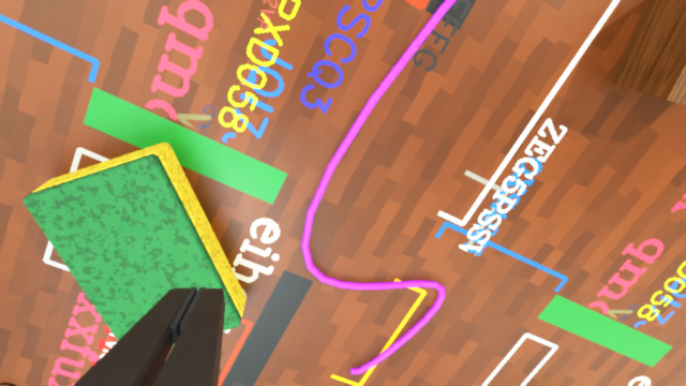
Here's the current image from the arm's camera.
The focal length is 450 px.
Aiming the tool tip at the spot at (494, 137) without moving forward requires 134 millimetres right and 22 millimetres up.
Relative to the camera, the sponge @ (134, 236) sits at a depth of 237 millimetres.
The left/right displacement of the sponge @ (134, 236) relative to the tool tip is 63 millimetres left.
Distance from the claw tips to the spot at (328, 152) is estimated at 125 millimetres.
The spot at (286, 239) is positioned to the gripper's right.
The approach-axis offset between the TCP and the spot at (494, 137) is 122 millimetres.
